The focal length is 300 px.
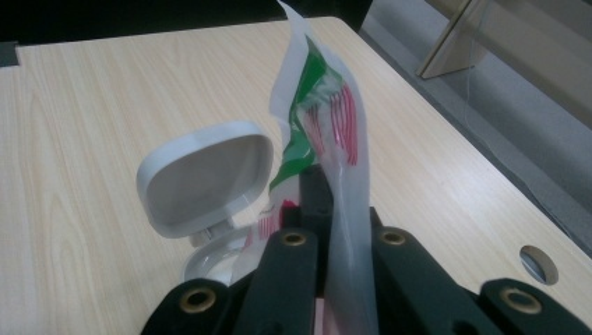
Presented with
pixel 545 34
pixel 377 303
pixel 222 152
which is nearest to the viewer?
pixel 377 303

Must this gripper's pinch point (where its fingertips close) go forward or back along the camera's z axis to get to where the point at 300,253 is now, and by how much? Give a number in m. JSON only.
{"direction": "back", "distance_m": 0.046}

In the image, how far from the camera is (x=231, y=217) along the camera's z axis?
0.20 meters

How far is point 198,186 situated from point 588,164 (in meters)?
2.16

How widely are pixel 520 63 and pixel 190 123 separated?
1535 millimetres

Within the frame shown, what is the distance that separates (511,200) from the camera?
16.93 inches

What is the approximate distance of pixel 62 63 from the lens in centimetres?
37.5

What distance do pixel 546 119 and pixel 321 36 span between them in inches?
73.90

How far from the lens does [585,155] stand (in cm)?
164.4

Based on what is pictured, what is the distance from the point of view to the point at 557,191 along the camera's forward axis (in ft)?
4.71

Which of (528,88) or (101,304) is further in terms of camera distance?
(528,88)

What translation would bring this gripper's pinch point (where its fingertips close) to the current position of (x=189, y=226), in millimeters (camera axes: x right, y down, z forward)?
(-73, 30, 71)

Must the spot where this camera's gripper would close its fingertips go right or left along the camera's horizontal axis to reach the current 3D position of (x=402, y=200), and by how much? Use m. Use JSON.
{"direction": "right", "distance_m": 0.126}

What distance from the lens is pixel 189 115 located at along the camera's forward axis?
14.80 inches

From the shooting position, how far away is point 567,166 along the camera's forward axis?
1.56m

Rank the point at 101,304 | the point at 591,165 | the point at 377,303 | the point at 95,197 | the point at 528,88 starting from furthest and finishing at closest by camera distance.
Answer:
the point at 528,88
the point at 591,165
the point at 95,197
the point at 101,304
the point at 377,303

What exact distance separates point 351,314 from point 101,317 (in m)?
0.25

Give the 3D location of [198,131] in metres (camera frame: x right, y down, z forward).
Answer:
(-0.045, -0.016, 0.142)

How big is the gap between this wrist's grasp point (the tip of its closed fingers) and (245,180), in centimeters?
8.6

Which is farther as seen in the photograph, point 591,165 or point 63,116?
point 591,165

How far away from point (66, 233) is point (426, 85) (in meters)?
1.76

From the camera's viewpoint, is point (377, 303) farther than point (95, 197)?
No

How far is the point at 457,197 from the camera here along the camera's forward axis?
407 mm

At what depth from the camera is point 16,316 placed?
0.747 ft

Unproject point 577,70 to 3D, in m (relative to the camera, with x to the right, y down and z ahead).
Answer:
(1.108, -0.380, 1.187)

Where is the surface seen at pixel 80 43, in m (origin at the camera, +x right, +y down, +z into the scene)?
(-0.286, -0.164, 0.400)

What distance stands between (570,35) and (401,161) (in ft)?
4.20
